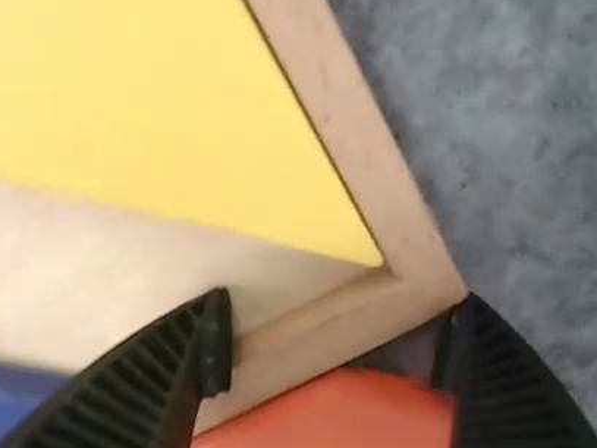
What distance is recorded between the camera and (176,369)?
102mm

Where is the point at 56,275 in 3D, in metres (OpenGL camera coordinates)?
(-0.042, -0.009, -0.113)

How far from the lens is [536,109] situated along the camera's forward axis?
110 millimetres

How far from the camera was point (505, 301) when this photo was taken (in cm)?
12.4

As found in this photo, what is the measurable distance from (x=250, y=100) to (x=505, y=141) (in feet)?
0.14

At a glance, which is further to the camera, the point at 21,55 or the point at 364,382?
the point at 364,382

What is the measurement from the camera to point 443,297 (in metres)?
0.12

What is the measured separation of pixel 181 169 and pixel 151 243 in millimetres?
16

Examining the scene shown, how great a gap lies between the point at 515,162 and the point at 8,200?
3.33 inches

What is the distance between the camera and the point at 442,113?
0.357 feet

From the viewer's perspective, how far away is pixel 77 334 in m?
0.12

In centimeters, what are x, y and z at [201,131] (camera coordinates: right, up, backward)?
(-1.5, 1.4, -10.1)

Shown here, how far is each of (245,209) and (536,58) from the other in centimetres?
5.3

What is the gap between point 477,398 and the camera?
0.10 m

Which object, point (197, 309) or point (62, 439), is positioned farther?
point (197, 309)

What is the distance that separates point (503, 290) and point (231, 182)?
55mm

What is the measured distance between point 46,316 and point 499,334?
0.08 metres

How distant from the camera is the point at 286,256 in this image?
0.379 feet

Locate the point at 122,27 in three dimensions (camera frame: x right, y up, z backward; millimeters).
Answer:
(-25, 28, -93)

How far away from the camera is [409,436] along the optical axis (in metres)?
0.12
